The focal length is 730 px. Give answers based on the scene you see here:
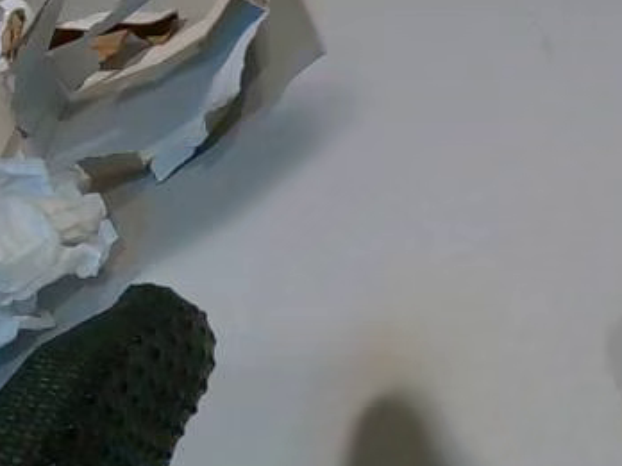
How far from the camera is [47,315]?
22.5cm

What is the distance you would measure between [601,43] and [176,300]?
13.0 cm

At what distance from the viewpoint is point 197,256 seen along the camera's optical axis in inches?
8.26

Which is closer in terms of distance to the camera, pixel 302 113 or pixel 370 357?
pixel 370 357

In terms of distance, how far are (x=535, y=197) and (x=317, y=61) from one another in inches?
4.94

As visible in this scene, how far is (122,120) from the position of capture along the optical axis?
0.268 meters

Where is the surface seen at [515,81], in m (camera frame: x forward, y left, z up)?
(0.181, -0.052, 0.039)

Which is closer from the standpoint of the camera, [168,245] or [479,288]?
[479,288]

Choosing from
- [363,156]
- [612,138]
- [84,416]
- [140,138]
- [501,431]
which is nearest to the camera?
[84,416]

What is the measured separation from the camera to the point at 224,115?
10.70 inches

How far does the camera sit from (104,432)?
0.073 meters

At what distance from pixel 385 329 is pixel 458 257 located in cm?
2.1

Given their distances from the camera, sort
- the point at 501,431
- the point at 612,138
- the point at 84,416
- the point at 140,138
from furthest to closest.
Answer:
the point at 140,138 → the point at 612,138 → the point at 501,431 → the point at 84,416

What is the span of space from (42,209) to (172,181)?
0.054m

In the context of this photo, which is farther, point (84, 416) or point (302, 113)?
point (302, 113)

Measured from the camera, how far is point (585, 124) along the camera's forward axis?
0.512 feet

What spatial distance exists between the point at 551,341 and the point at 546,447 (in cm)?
2.0

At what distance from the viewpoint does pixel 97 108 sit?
11.01 inches

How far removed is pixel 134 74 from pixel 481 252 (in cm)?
17.7

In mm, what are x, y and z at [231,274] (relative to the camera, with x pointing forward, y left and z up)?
(193, 21, -11)

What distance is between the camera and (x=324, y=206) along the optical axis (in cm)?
19.0

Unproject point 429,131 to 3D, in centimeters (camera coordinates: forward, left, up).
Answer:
(18.6, -3.1, 2.6)

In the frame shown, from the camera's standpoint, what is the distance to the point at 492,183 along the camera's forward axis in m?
0.159
